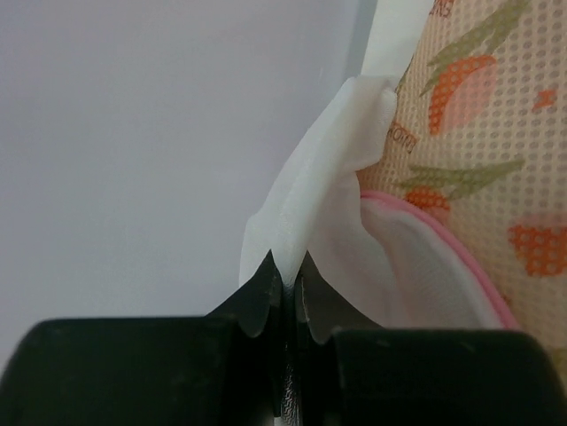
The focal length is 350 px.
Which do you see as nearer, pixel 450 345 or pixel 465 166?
pixel 450 345

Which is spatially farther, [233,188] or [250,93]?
[233,188]

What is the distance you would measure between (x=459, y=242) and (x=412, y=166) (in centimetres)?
3.6

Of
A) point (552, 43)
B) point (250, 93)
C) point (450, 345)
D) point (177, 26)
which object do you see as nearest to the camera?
point (450, 345)

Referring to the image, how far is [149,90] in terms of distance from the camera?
170 mm

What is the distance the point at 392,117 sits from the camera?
0.498 feet

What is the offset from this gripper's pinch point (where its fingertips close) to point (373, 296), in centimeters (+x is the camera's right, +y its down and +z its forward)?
(3.7, 1.7, 0.2)

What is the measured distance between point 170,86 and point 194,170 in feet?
0.155

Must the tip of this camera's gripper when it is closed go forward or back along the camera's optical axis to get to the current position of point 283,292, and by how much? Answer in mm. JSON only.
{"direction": "back", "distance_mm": 40}

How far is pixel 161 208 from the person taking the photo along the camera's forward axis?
20.0cm

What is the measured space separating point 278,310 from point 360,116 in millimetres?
86

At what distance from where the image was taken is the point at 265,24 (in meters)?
0.181

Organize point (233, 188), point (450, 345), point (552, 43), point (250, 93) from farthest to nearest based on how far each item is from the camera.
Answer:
1. point (233, 188)
2. point (250, 93)
3. point (552, 43)
4. point (450, 345)

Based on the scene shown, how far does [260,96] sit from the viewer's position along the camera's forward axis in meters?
0.198

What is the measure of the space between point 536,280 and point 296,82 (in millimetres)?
156

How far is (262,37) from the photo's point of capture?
0.602ft

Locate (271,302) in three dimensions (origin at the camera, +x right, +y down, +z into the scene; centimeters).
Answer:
(-0.4, 2.3, 9.0)

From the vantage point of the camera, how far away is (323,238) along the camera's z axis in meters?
0.148

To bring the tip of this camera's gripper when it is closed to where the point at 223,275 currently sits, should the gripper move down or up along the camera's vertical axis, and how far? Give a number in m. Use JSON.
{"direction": "down", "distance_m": 0.025}

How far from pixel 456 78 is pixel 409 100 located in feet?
0.068

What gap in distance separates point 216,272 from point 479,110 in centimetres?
18.4

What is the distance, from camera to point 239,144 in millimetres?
205

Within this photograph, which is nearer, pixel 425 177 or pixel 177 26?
pixel 425 177

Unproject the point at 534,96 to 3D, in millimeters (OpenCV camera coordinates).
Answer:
(80, -38, 111)

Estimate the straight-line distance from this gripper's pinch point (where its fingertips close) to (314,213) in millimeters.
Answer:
38

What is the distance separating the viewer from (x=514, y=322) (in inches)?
4.43

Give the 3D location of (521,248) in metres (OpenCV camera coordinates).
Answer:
(0.076, 0.011, 0.112)
